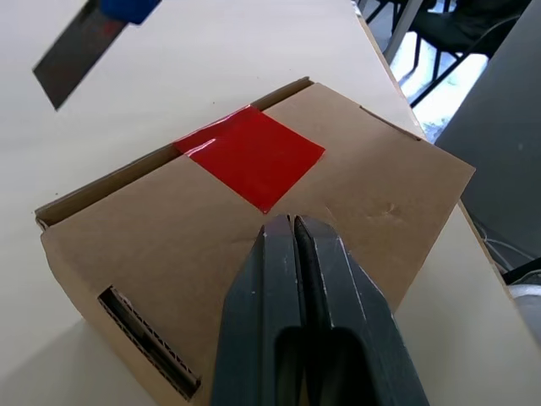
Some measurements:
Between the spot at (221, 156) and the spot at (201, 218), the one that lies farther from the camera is the spot at (221, 156).
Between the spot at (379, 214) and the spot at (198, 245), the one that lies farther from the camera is the spot at (379, 214).
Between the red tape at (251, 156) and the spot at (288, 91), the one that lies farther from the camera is the spot at (288, 91).
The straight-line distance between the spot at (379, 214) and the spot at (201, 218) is 2.5 in.
